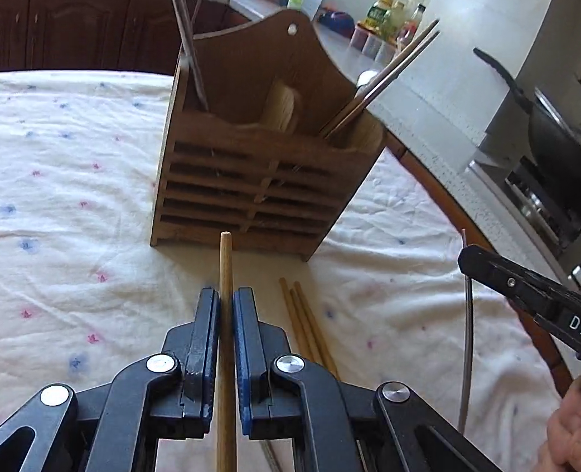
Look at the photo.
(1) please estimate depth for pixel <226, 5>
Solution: 40.0 in, roughly.
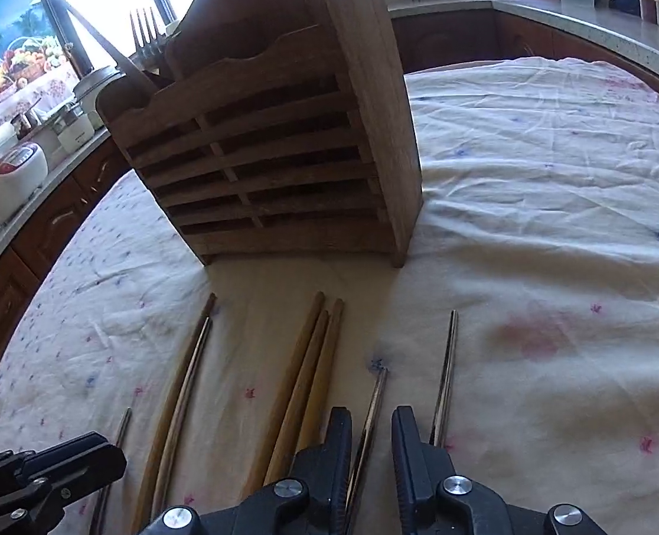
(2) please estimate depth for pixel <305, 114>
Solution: 5.2 in, roughly.
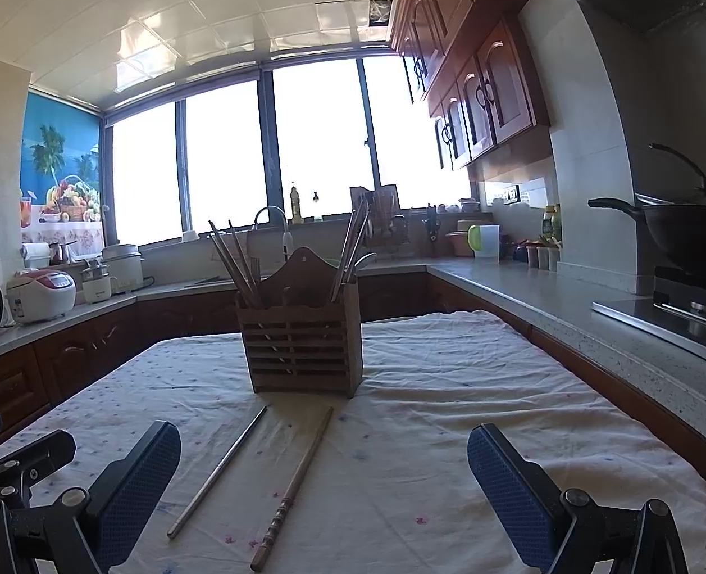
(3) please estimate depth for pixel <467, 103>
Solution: 52.9 in, roughly.
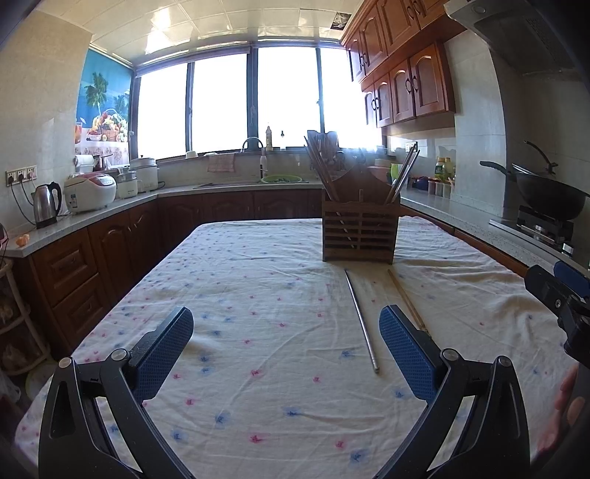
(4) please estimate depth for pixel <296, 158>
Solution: 73.5 in, roughly.
